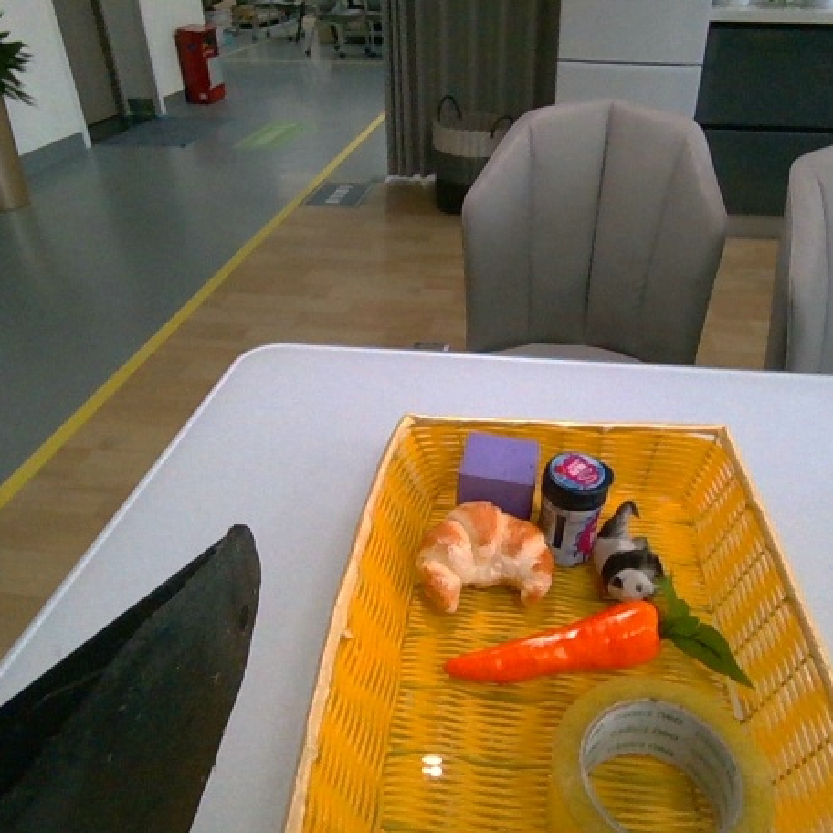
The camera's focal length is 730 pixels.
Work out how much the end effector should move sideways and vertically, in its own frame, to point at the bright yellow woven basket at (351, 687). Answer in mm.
Move 80 millimeters to the left and 272 millimeters down.
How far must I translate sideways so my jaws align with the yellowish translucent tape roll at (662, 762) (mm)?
My estimate is 100 millimeters to the right.
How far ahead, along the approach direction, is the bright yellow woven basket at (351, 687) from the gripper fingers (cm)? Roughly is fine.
Close to 20 centimeters.
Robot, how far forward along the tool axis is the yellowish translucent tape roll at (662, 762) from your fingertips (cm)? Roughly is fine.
19 centimeters in the pointing direction.
